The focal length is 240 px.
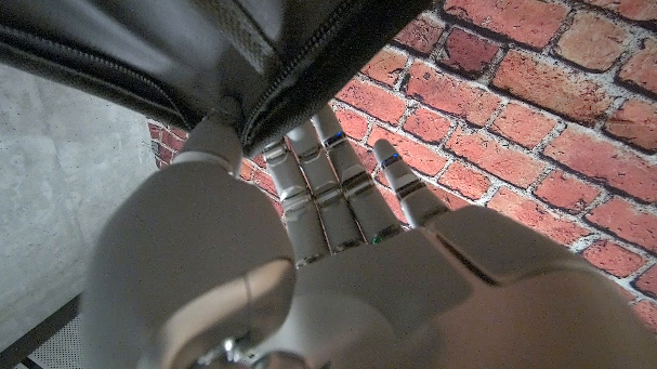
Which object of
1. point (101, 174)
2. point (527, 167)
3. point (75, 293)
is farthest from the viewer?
point (75, 293)

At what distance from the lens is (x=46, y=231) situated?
82.8 cm

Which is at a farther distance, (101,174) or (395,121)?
(101,174)

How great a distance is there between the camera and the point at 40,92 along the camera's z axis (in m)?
0.67

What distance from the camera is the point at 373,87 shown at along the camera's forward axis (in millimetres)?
533

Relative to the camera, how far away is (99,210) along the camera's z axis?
0.99m

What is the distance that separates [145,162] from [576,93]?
144.9cm

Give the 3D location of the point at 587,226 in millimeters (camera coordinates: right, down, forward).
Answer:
(513, 77, 502)

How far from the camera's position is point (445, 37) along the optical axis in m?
0.46

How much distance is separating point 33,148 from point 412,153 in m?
1.11

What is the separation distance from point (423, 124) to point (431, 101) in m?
0.05

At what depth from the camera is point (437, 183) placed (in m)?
0.58

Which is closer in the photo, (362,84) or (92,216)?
(362,84)

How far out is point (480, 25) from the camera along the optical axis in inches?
17.40

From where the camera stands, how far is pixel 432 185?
0.58 m

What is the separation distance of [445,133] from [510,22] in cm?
19.3

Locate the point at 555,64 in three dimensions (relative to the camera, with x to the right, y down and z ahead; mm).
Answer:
(384, -187, 428)

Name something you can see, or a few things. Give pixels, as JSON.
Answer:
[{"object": "backpack", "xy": [194, 41]}]
